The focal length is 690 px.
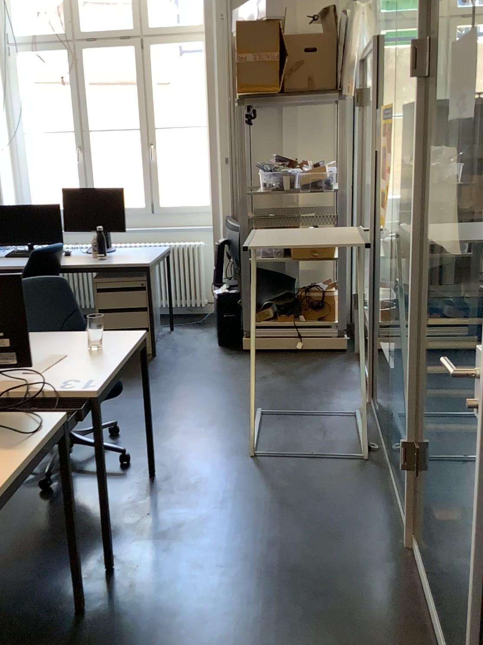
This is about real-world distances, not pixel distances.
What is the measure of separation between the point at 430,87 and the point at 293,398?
2.43 meters

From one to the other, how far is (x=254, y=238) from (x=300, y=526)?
1306 mm

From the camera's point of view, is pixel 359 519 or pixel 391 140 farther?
pixel 391 140

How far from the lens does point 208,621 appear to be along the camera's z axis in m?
2.38

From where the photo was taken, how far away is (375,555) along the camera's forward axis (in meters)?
2.72

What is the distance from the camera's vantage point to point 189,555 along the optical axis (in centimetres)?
275

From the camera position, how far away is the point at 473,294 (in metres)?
2.88

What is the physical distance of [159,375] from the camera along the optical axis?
4885 millimetres

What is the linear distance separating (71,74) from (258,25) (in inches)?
95.7

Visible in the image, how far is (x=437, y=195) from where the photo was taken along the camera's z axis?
2612mm

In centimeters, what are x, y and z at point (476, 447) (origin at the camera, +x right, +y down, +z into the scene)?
(53, 28, 159)

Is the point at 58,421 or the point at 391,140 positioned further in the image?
the point at 391,140

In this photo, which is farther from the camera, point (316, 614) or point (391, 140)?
point (391, 140)

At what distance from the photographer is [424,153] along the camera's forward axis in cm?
239

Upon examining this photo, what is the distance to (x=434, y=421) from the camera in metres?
2.61

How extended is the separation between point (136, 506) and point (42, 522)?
1.36ft

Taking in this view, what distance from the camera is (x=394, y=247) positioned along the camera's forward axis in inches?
143

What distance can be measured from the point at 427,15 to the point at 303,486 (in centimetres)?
206

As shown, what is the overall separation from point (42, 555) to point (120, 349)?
0.88 metres

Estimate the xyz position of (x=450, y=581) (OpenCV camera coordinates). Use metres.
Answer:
(0.73, 0.90, 2.47)

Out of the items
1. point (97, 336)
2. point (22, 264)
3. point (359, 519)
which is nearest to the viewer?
point (22, 264)

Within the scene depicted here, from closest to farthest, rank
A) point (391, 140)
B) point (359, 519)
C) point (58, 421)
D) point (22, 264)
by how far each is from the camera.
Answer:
point (58, 421)
point (22, 264)
point (359, 519)
point (391, 140)

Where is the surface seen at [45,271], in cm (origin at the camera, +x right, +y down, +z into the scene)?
(-82, -21, 285)
